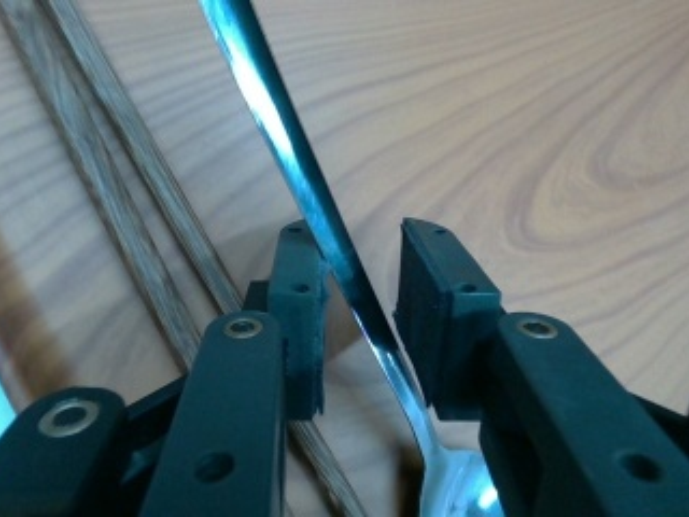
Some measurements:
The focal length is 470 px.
| distance camera to pixel (438, 382) | 8cm. |
| distance camera to pixel (138, 100) | 10cm. |
| distance camera to pixel (347, 263) | 8cm. |
| distance camera to pixel (552, 210) | 15cm. |
